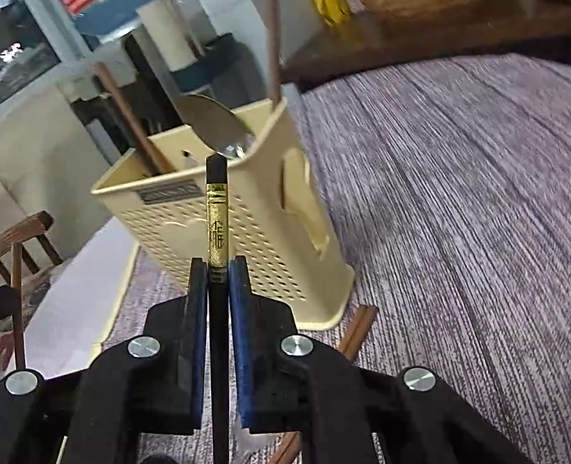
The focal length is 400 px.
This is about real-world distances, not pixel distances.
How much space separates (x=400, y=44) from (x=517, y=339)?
62.0 cm

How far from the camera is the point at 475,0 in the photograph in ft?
1.979

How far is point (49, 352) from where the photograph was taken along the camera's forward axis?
0.387 meters

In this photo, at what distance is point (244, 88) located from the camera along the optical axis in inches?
40.99

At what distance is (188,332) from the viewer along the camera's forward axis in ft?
0.281

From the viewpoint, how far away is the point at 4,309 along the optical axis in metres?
0.190

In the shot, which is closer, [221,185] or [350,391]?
[350,391]

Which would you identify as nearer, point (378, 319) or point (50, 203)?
point (378, 319)

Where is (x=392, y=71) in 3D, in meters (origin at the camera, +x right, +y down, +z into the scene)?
(0.176, -0.244, 0.575)

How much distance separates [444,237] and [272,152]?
6.61 inches

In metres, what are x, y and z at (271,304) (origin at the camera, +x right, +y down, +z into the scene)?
(-0.003, 0.019, 0.100)

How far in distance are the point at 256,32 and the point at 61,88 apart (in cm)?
58.1

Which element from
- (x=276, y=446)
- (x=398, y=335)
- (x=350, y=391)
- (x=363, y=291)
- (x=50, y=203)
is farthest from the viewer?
(x=50, y=203)

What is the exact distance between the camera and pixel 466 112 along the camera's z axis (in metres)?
0.408

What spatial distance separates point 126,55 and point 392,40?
22.22 inches

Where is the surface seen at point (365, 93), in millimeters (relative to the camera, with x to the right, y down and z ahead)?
(123, -199, 555)

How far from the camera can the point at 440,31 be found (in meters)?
0.622

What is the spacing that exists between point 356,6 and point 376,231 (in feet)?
2.844

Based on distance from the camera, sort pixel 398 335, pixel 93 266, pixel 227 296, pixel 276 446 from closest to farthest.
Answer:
pixel 227 296
pixel 276 446
pixel 398 335
pixel 93 266

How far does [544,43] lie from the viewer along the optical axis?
532mm

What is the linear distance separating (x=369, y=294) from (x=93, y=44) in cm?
113.3

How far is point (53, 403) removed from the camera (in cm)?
6.4

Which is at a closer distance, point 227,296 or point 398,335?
point 227,296
